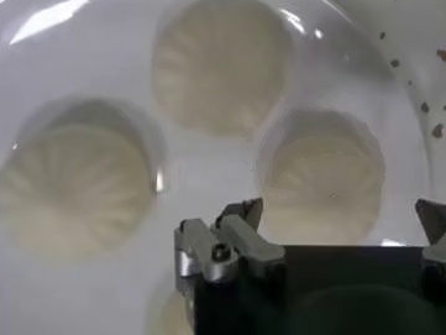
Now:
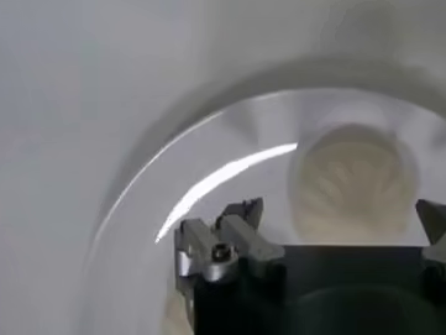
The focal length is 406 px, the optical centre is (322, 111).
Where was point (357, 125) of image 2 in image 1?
[226, 1]
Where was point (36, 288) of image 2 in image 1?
out of view
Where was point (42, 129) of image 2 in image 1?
out of view
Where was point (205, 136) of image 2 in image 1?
out of view
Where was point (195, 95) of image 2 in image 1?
out of view
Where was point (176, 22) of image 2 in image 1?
out of view
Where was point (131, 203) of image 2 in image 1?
out of view
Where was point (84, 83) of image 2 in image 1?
out of view
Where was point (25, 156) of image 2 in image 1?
out of view
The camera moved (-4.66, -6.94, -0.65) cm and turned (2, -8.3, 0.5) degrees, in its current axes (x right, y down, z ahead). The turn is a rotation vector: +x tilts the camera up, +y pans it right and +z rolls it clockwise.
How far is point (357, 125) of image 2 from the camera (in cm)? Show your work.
Same point in image 1: (226, 1)
Lens distortion: small
Without the rotation = (226, 1) rotated by (-2, 8.3, -0.5) degrees = (286, 19)
Shift in y = 19 - 125 = -106 px
Pixels from centre = 19 - 111 = -92 px
Depth = (focal length × move down - pixels from centre × move ahead) / shift = (406 × (-6.94) - (-92) × (-0.65)) / (-106) = (-2817.64 - 59.8) / (-106) = -2877.44 / (-106) = 27.1 cm
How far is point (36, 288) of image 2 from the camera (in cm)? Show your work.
Same point in image 1: out of view, so can't triangulate
Estimated depth ≈ 27.5 cm
